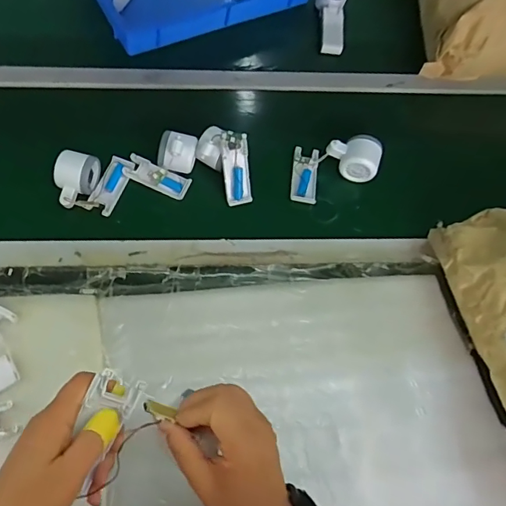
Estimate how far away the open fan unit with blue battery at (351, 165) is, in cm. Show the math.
Opposite edges: (291, 177), (381, 160)
True size: about 14.6 cm
Apparent size = sqrt((381 - 291)^2 + (177 - 160)^2) = 92 px
Focal length: about 450 px
Depth = focal length * true size / apparent size = 450 * 14.6 / 92 = 71.4 cm
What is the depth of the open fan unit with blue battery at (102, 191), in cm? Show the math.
Opposite edges: (53, 170), (126, 185)
True size: about 11.3 cm
Apparent size = sqrt((126 - 53)^2 + (185 - 170)^2) = 75 px
Depth = focal length * true size / apparent size = 450 * 11.3 / 75 = 67.8 cm
